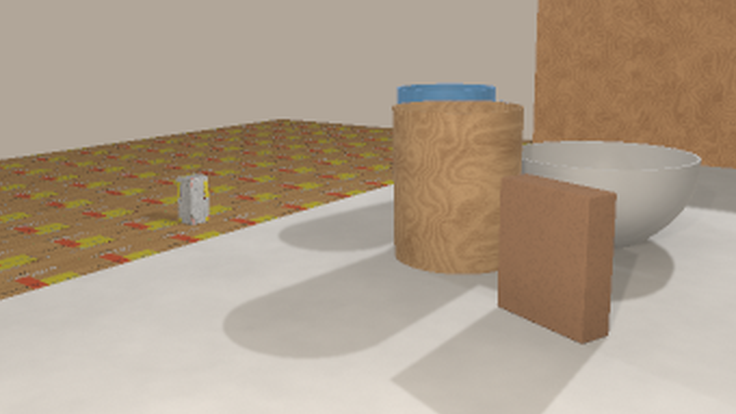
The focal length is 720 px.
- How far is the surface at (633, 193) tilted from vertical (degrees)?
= 10
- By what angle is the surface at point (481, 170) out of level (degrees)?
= 89
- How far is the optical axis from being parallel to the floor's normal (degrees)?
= 76
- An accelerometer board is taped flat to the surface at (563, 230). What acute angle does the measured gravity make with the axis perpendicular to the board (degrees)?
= 90
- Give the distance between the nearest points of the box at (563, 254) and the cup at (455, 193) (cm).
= 5.4
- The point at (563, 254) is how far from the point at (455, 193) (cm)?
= 11.5
